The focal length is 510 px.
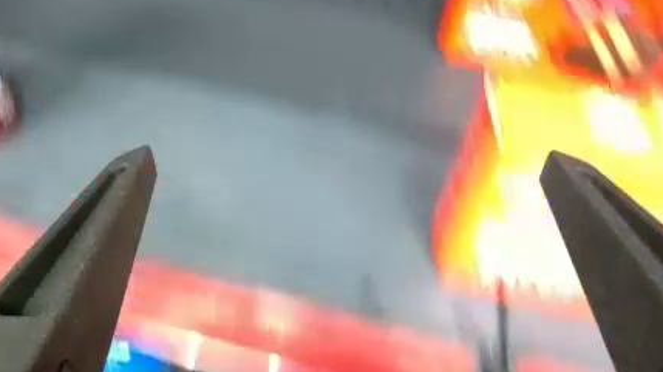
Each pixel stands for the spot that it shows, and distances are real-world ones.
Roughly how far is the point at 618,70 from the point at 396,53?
0.558ft

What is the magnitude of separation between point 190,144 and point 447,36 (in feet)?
0.728

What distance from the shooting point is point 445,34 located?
0.406m

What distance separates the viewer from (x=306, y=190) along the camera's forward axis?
299 mm

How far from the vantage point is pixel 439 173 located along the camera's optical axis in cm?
32.1

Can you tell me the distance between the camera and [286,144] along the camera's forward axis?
12.65 inches

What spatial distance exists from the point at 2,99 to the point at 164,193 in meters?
0.112

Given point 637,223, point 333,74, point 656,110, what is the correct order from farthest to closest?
point 333,74 > point 656,110 > point 637,223

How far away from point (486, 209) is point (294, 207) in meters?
0.107

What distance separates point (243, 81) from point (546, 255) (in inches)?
8.93

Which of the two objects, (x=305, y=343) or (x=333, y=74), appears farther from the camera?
(x=333, y=74)

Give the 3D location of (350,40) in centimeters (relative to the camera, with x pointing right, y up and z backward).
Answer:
(1.4, 11.5, -39.9)

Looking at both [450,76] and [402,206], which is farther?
[450,76]

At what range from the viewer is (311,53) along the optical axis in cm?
38.4

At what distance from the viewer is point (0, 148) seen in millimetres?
295

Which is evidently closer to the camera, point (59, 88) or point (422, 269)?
point (422, 269)

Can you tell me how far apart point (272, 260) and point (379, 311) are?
61 millimetres

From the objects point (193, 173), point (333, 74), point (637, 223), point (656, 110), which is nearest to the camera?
point (637, 223)

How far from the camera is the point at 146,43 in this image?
0.373 meters

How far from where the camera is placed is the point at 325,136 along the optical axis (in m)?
0.329

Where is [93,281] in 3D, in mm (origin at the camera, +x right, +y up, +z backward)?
(-42, -17, -87)

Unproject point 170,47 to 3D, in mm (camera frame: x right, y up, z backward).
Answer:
(-121, 104, -373)

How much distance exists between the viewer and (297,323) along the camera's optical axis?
24.9 centimetres
